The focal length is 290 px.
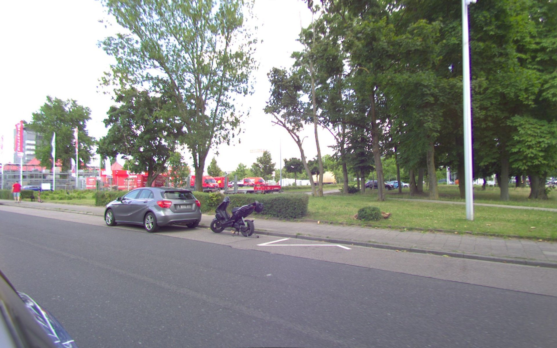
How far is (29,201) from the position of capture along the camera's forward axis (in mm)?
27461

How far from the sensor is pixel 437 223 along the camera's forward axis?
888 cm

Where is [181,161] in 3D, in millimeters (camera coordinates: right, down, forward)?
(-7090, -873, 22032)

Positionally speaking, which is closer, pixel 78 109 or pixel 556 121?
pixel 556 121

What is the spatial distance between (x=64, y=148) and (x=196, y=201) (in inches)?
2818

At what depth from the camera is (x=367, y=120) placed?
17.8 metres

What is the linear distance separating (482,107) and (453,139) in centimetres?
253

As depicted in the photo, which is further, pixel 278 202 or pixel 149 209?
pixel 278 202

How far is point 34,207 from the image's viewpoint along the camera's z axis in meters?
21.4

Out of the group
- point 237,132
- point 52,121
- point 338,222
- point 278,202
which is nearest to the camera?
point 338,222

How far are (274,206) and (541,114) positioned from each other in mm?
18783

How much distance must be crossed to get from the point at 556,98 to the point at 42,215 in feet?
96.7

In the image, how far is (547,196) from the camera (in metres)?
19.9

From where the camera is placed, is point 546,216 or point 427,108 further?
point 427,108

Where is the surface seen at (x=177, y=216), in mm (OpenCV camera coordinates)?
(-3088, 1355, 9204)

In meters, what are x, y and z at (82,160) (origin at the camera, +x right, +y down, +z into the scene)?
(-51.78, -3.34, 78.16)

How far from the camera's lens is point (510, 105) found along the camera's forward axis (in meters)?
19.6

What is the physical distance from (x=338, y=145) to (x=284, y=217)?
62.2 ft

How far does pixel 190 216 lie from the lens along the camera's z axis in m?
9.60

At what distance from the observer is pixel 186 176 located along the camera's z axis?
69.0 feet

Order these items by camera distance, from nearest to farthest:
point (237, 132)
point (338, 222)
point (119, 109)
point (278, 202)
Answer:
point (338, 222) < point (278, 202) < point (237, 132) < point (119, 109)

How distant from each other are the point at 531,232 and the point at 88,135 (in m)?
87.6

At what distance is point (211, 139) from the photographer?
25.1 meters
